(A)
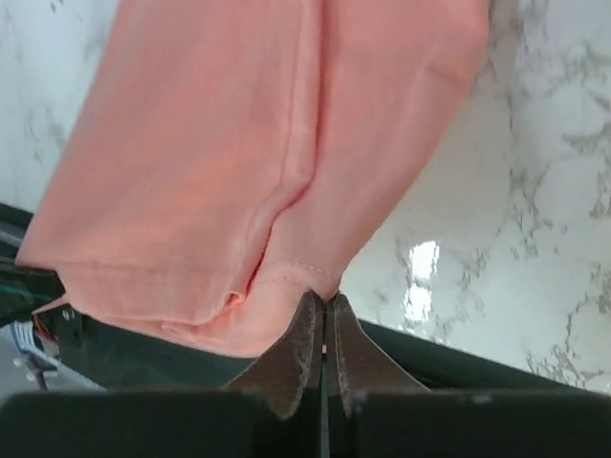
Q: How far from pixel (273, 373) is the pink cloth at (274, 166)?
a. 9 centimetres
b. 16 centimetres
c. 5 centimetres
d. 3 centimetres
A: b
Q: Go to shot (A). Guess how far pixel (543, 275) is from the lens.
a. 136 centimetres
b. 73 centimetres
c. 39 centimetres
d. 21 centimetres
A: d
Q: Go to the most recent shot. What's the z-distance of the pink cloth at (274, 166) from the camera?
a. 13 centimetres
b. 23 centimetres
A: b
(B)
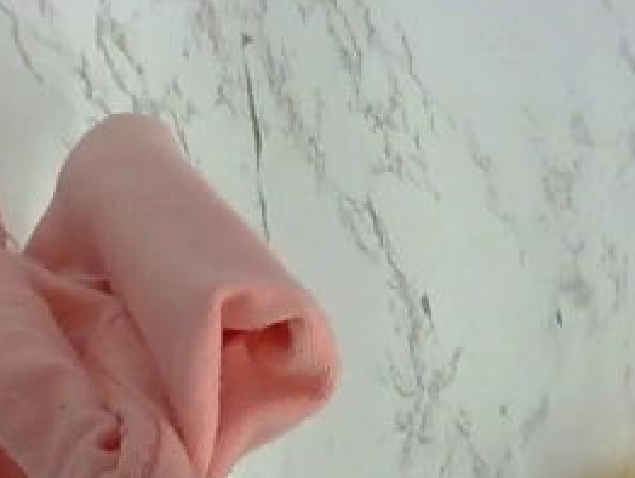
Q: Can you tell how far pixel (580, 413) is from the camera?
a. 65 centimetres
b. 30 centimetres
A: a
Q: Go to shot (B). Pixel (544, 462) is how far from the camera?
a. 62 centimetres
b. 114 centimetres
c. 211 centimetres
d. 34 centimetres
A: a
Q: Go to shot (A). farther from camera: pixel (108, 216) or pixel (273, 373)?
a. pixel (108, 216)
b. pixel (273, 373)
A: a
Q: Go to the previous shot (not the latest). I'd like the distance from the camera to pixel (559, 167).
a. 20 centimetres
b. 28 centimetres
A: a
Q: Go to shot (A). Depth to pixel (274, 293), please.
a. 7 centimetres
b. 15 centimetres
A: b
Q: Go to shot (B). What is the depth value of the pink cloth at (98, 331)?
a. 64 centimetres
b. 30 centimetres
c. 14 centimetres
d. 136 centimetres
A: c
